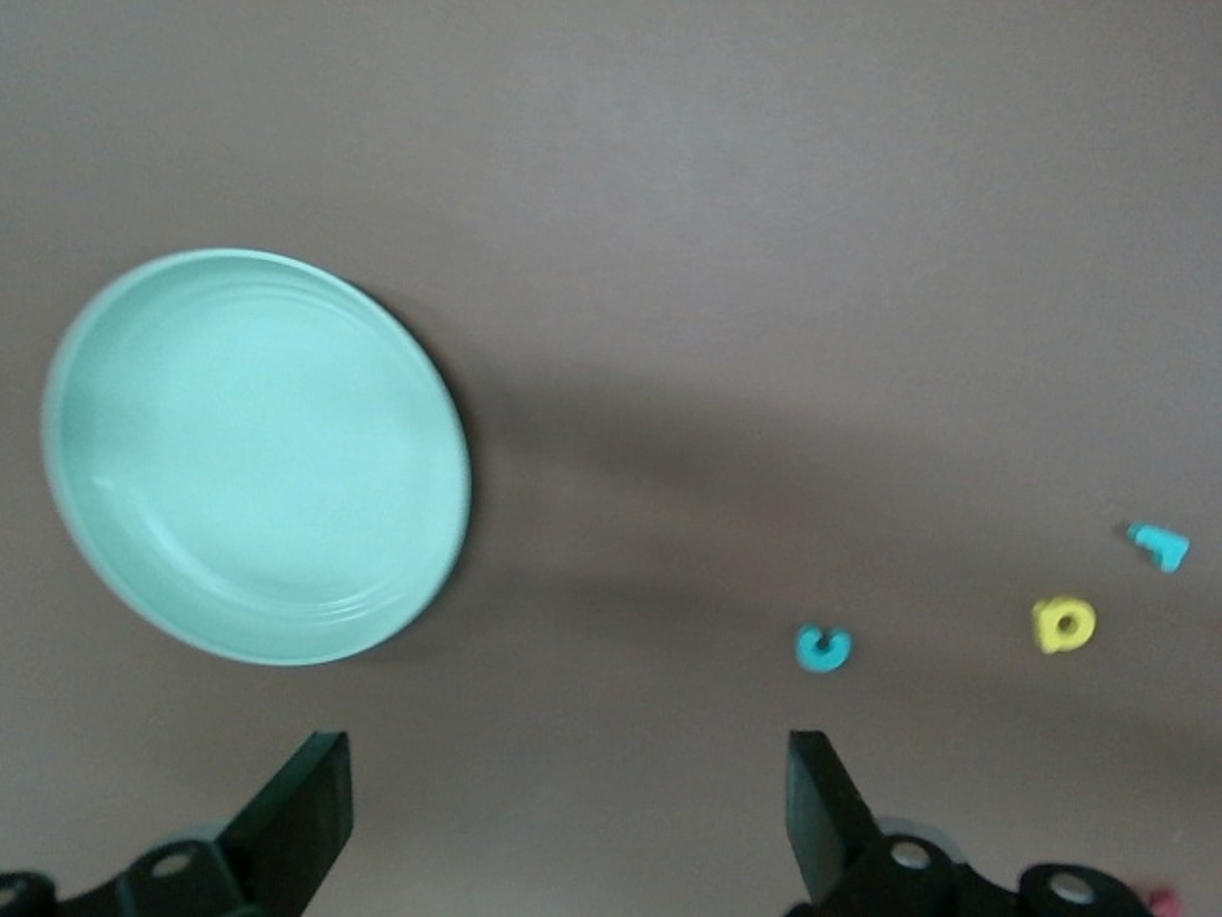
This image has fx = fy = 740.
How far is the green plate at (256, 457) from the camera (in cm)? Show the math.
Real span ≈ 20.1 cm
Edge pixels: (44, 457), (468, 457)
Span in pixels = 468 - 44 = 424 px
Distance from the camera = focal length × real span / span in pixels = 740 × 20.1 / 424 = 35.1 cm
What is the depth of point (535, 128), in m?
0.320
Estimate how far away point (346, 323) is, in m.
0.342
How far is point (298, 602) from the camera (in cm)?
37.4
